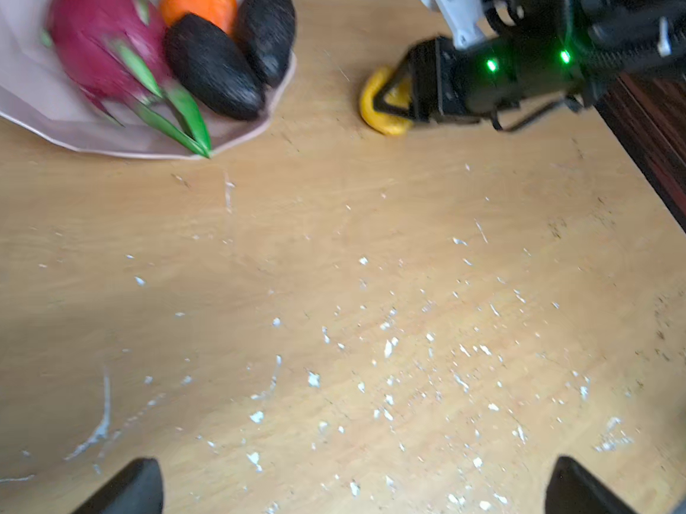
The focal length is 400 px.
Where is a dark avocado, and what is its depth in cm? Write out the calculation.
Pixel: (207, 62)
Edges: (189, 91), (239, 50)
Apparent size = √((239 − 189)² + (91 − 50)²) = 65 px
Physical size ≈ 4.8 cm
Distance from the camera = focal length × physical size / apparent size = 400 × 4.8 / 65 = 29.5 cm
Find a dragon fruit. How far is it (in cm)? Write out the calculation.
Pixel: (104, 28)
Edges: (80, 89), (162, 40)
Apparent size = √((162 − 80)² + (89 − 40)²) = 96 px
Physical size ≈ 6.9 cm
Distance from the camera = focal length × physical size / apparent size = 400 × 6.9 / 96 = 28.8 cm
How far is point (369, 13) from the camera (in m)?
0.584
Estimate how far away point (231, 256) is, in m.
0.337
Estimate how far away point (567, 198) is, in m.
0.555
